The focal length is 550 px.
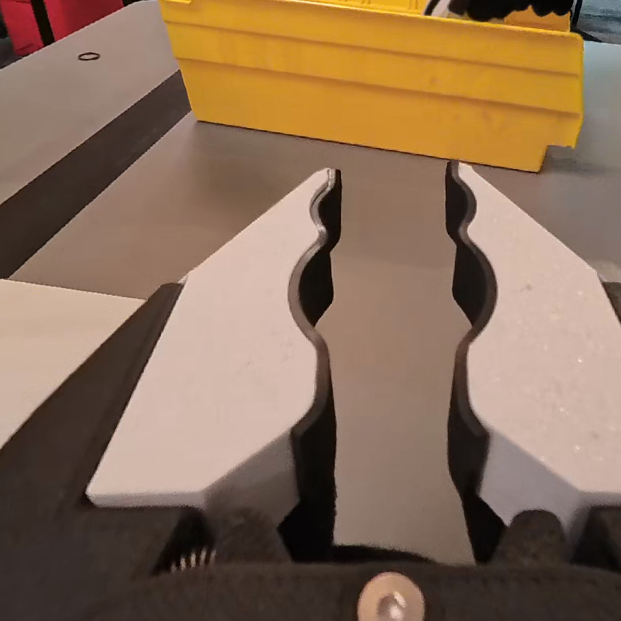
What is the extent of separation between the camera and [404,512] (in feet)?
0.674

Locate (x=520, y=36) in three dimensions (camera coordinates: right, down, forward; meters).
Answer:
(0.125, -0.162, 0.292)

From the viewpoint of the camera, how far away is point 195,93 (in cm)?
40.7

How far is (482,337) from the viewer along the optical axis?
8.1 cm

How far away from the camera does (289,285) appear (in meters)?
0.095

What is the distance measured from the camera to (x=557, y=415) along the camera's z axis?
0.070 metres

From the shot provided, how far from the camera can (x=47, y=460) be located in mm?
75

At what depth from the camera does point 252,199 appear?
34.9 centimetres

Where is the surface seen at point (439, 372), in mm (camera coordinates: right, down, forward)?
(60, 26, 246)

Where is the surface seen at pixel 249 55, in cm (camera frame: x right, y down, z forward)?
(-3.9, -17.5, 36.6)

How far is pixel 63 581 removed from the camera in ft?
0.210

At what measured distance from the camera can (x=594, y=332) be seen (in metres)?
0.079

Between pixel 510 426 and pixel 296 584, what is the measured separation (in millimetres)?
31
